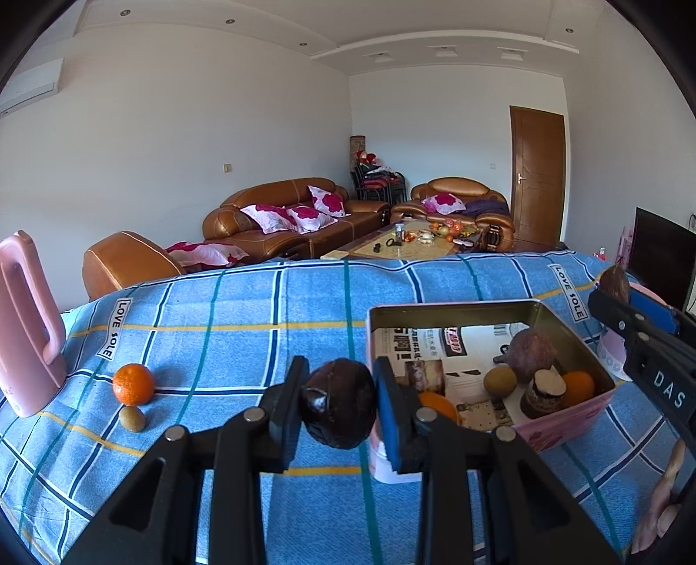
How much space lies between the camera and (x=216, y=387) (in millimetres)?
225

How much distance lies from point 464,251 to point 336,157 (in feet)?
9.934

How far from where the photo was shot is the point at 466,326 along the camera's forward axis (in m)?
0.264

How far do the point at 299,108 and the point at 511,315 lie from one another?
12.326 ft

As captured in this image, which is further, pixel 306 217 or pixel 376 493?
pixel 306 217

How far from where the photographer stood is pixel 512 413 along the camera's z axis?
6.72 inches

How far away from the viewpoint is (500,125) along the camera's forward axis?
2.819m

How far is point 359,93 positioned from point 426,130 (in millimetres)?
1367

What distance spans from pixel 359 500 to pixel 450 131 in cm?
443.2

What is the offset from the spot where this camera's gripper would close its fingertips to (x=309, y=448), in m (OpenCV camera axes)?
(-0.022, 0.074, 0.039)

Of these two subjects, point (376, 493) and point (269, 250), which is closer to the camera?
point (376, 493)

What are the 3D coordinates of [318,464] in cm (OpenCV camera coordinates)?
(-1.5, 11.5, 15.7)

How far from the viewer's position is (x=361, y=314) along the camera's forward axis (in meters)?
0.286

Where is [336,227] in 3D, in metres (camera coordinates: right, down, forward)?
(-0.036, -0.675, 2.519)

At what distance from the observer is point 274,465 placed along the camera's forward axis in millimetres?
66

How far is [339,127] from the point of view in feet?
12.005

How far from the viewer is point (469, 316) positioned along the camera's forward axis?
0.257m

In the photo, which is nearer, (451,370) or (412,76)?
(451,370)

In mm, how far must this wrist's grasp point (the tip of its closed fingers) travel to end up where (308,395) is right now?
39

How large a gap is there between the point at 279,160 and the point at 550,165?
391.4 cm

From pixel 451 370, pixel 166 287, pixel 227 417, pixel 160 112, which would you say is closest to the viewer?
pixel 227 417

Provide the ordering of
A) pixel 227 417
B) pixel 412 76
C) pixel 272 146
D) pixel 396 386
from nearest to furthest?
pixel 396 386, pixel 227 417, pixel 272 146, pixel 412 76

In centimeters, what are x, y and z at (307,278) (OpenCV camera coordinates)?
(-3.7, -2.1, 30.7)

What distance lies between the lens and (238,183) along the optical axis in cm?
248.7

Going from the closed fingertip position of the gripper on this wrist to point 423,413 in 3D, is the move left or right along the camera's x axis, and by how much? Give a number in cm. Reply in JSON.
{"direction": "right", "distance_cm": 2.7}

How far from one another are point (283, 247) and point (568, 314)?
6.147ft

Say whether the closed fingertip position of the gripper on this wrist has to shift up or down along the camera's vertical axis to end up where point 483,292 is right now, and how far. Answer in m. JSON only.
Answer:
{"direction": "up", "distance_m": 0.040}
